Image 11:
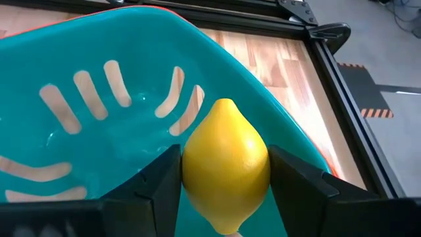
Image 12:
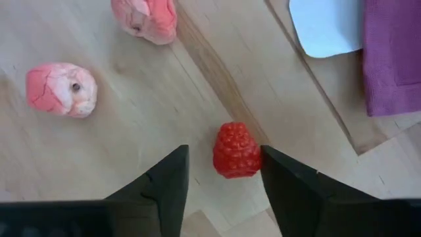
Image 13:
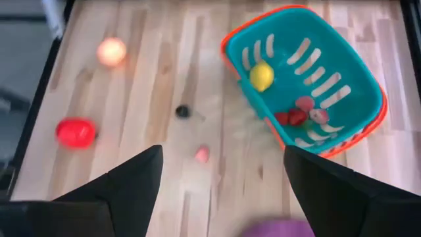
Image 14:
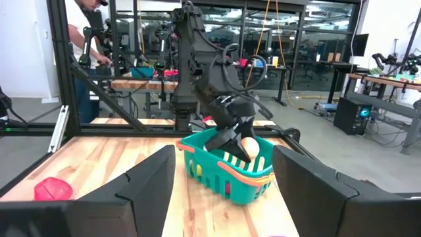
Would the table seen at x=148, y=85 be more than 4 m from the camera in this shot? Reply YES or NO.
NO.

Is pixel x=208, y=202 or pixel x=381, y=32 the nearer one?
pixel x=208, y=202

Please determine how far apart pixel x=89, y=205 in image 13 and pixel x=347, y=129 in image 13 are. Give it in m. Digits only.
0.333

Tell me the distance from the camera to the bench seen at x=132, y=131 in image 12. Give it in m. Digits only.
0.115

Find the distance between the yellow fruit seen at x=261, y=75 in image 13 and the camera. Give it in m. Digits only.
0.374

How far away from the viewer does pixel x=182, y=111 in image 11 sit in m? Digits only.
0.216

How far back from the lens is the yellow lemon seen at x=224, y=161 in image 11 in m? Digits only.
0.086

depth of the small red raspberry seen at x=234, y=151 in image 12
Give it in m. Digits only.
0.096

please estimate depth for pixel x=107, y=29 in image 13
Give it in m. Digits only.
0.476

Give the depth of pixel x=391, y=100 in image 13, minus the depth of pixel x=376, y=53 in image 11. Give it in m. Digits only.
-1.672

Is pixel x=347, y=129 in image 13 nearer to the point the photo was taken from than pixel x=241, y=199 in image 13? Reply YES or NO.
YES.

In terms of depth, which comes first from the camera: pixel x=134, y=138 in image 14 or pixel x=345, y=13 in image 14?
pixel x=134, y=138 in image 14

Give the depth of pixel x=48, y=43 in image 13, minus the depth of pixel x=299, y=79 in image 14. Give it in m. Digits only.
-4.543

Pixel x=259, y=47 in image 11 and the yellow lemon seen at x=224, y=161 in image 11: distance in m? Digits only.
0.278

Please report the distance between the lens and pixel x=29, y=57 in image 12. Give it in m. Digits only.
0.112

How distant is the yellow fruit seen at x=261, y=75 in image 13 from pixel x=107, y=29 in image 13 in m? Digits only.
0.359

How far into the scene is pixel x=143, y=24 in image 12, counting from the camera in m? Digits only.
0.090

